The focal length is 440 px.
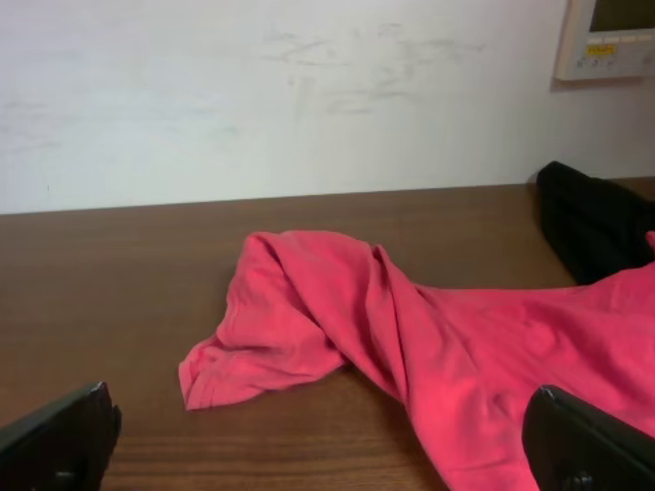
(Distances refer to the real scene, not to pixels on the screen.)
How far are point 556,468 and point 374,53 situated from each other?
1.752 feet

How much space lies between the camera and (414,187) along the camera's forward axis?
0.633 metres

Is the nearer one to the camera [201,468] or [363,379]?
[201,468]

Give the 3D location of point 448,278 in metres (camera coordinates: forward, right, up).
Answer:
(0.436, 0.118, -0.033)

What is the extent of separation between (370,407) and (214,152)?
16.15 inches

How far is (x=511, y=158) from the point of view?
2.037 feet

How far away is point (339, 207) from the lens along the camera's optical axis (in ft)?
1.916

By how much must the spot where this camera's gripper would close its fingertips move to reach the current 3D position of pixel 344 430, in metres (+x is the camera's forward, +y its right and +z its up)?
(0.193, 0.013, -0.086)

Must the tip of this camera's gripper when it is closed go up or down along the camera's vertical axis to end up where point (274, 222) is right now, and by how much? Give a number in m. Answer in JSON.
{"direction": "up", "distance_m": 0.063}

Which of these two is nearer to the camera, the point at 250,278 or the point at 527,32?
the point at 250,278

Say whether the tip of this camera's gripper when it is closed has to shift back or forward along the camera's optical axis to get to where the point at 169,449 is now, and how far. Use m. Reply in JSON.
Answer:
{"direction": "forward", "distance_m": 0.184}

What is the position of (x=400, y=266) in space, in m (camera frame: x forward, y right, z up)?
(0.456, 0.075, -0.022)

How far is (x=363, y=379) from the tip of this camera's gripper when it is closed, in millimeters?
240

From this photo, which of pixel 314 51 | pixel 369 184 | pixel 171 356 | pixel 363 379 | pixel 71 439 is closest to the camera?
pixel 71 439

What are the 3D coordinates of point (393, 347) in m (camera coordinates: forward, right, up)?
(0.300, 0.045, -0.069)

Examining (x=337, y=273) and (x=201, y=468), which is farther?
(x=337, y=273)

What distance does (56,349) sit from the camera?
364mm

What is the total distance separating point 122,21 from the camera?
1.653 ft

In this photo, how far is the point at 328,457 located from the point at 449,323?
5.52 inches

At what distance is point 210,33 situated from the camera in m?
0.517

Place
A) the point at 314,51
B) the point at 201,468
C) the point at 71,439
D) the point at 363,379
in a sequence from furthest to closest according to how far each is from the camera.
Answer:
the point at 314,51, the point at 363,379, the point at 201,468, the point at 71,439

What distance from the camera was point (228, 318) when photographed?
0.346 metres

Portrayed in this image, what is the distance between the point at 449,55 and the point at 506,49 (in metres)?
0.072

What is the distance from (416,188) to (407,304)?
337 mm

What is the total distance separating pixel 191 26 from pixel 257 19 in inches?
3.03

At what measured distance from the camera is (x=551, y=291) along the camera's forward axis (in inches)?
15.10

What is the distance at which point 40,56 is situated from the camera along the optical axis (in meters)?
0.517
